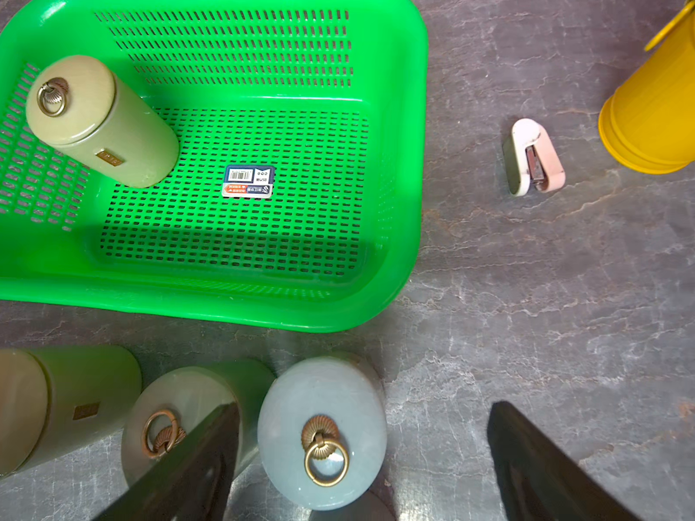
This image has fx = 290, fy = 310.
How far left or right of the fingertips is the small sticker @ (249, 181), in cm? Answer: left by 12.0 centimetres
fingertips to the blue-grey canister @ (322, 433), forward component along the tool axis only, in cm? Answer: 4.6 centimetres
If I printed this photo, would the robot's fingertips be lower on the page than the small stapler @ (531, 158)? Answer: yes
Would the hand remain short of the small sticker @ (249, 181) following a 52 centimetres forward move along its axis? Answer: no
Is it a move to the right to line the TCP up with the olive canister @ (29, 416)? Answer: no
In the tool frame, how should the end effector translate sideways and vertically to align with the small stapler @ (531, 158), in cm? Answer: right by 15.9 centimetres, up by 4.2 centimetres
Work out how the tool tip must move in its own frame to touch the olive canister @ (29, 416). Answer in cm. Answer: left by 21.9 centimetres, down by 8.7 centimetres, forward by 6.4 centimetres
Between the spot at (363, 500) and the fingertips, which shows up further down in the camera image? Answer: the spot at (363, 500)
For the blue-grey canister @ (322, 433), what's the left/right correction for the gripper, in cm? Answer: left by 2.2 centimetres
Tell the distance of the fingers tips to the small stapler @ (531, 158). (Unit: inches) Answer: 10.9 inches
